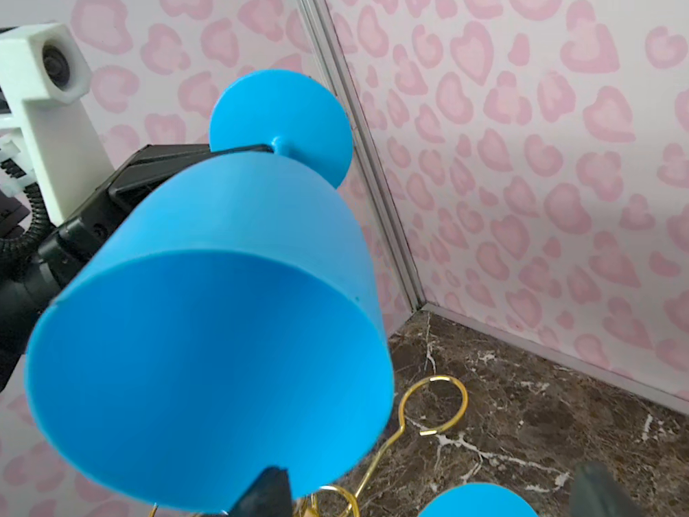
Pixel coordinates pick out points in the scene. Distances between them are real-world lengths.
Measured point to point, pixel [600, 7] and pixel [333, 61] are 0.473 meters apart.
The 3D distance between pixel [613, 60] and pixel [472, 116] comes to 0.222 meters.
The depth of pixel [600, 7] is 0.422 meters.
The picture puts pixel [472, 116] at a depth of 0.635 meters.
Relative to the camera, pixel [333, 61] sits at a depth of 0.796 meters.
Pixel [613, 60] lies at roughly 0.436 meters from the camera.
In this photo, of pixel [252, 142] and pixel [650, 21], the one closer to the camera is pixel [252, 142].
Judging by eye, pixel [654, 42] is 0.397 meters from the camera.
